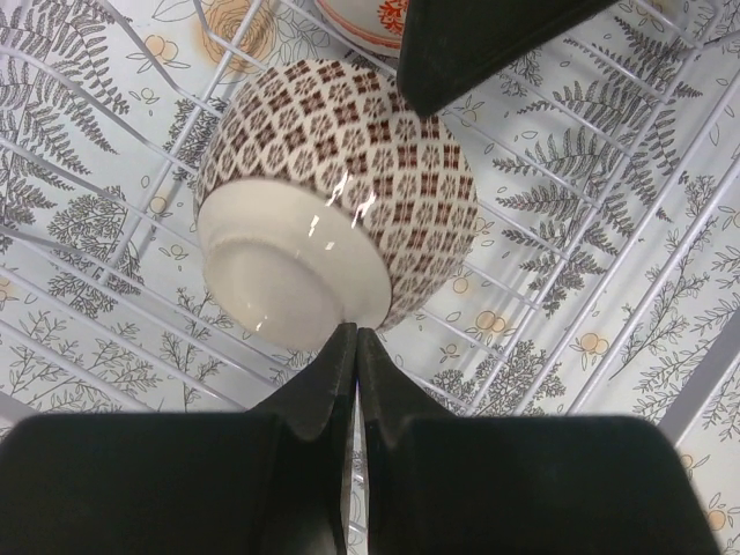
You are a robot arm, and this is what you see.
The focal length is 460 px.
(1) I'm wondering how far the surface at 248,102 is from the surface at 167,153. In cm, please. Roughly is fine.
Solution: ~10 centimetres
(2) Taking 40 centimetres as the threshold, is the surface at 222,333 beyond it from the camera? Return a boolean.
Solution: False
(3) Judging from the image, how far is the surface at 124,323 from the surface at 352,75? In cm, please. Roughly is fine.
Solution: ~19 centimetres
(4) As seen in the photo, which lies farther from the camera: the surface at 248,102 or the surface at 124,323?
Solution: The surface at 124,323
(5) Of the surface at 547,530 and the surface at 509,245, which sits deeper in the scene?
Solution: The surface at 509,245
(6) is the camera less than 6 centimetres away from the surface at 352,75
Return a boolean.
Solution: False
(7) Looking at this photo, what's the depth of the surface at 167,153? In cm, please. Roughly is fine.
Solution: ~23 centimetres
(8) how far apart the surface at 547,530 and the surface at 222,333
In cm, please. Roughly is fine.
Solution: ~24 centimetres
